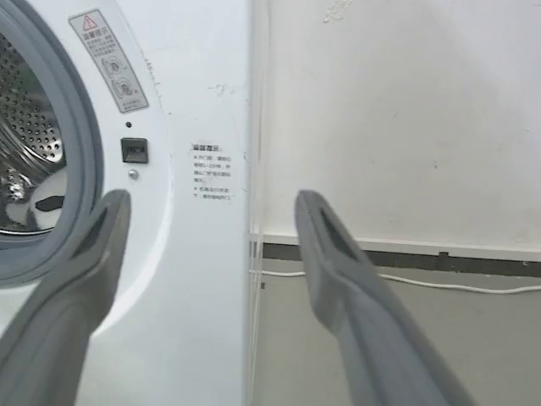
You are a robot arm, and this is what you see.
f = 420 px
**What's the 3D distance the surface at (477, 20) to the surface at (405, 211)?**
38.4 centimeters

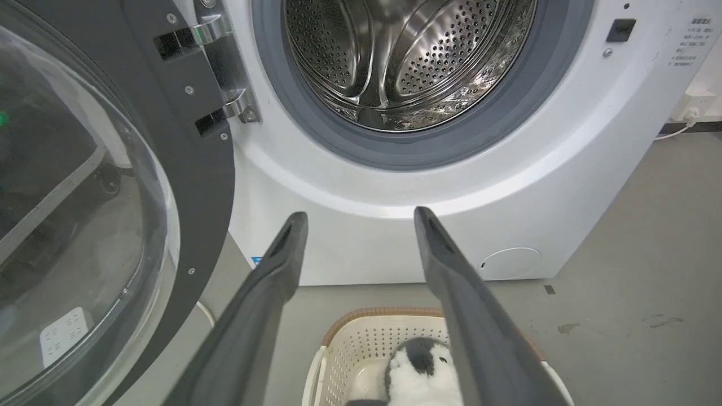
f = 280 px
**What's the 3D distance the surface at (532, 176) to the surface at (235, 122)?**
39.9 centimeters

